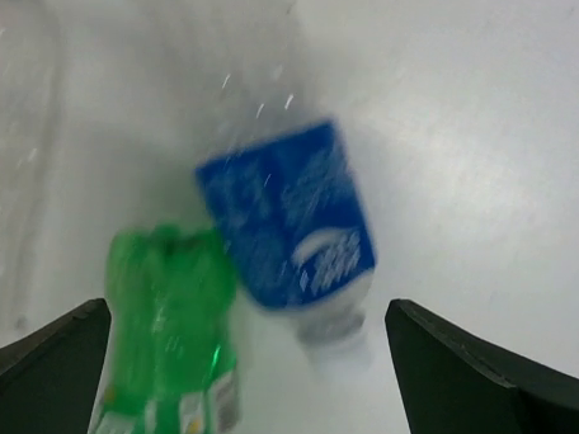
I need to center on the blue-labelled bottle at [276, 179]. Shift left or right?
Options: right | left
Answer:
right
What's the range from the camera to the blue-labelled bottle at [276, 179]?
Options: 192mm | 101mm
Answer:
192mm
